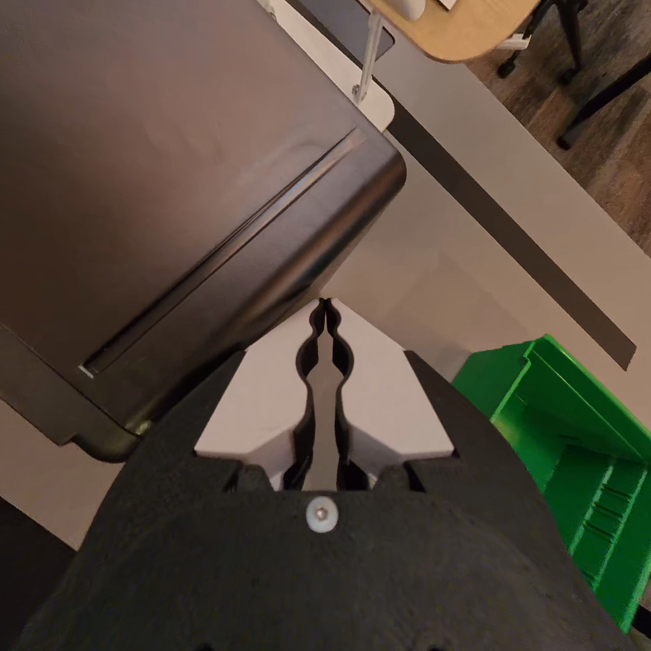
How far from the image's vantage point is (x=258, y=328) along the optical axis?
0.101 metres

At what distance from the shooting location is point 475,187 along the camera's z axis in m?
0.391

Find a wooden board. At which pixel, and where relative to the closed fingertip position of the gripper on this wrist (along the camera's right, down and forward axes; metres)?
(468,32), offset (0.101, -0.194, 0.042)

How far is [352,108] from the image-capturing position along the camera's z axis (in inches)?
4.42

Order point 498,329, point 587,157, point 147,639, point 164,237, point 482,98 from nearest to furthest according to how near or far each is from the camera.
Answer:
point 147,639, point 164,237, point 498,329, point 482,98, point 587,157

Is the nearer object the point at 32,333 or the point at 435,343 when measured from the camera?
the point at 32,333

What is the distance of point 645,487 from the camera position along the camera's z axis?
11.34 inches

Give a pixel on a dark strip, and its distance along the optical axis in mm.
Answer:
(511, 239), 393 mm

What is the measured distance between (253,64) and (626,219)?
2090 mm

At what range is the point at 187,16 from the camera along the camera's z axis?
4.01 inches

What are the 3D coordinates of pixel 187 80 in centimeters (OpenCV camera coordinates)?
(-5.0, -8.9, 9.9)

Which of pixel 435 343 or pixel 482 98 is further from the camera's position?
pixel 482 98

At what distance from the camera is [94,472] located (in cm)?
25.9

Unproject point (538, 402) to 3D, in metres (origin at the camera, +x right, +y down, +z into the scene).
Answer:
(0.263, 0.095, 0.337)

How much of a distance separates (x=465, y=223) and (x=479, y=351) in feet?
0.582

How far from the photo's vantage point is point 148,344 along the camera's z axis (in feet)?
0.290

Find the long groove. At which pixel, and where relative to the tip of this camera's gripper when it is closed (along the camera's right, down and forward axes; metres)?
(225, 246), offset (-0.036, -0.013, -0.056)

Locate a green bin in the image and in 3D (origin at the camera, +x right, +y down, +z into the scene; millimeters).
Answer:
[581, 440], at (319, 143, 340)

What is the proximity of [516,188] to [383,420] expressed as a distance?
1.595ft

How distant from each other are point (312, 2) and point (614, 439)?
2.151 ft

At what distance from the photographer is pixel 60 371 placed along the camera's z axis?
0.273 ft
